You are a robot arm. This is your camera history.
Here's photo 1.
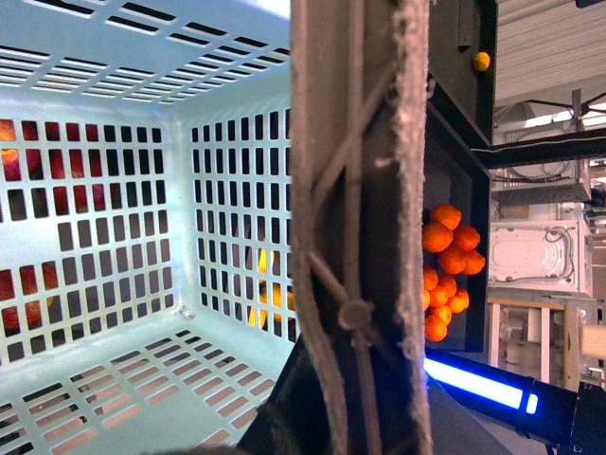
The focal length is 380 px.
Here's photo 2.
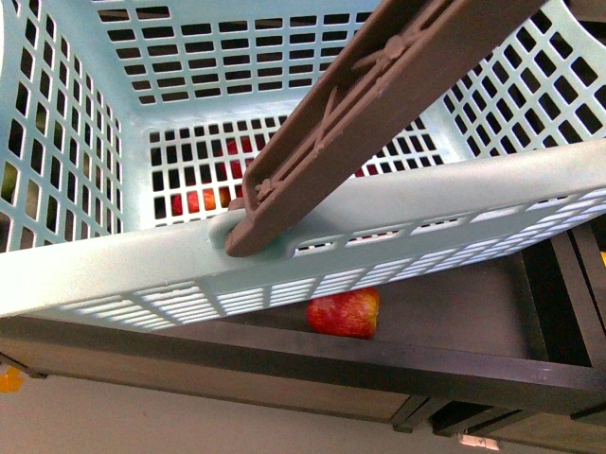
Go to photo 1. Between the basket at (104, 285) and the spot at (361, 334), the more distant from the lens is the basket at (104, 285).
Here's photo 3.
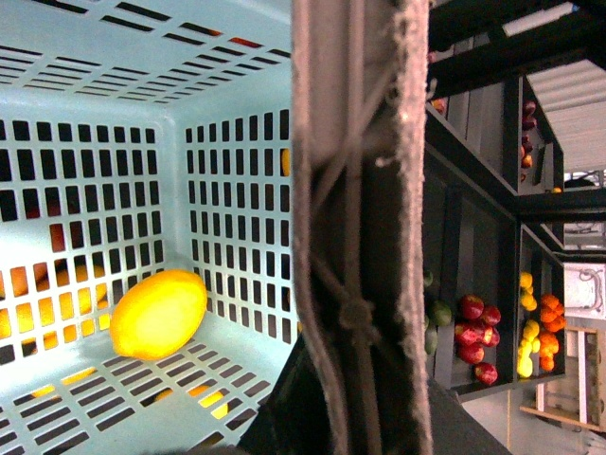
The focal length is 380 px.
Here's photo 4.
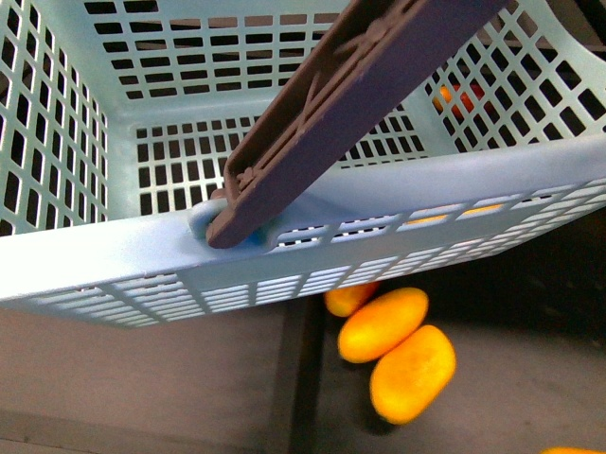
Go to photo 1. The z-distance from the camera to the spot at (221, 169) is three hundred twenty-four millimetres.
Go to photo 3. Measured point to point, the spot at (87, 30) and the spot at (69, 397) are two hundred thirty-six millimetres apart.
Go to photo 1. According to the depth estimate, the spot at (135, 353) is three hundred eighteen millimetres from the camera.
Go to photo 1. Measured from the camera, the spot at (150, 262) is three hundred thirty-seven millimetres away.
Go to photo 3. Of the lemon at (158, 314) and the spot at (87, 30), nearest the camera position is the spot at (87, 30).
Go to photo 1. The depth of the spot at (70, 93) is two hundred sixty-two millimetres.
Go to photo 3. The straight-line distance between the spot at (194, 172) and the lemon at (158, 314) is one hundred twenty millimetres.
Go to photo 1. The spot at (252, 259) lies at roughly three hundred twelve millimetres from the camera.
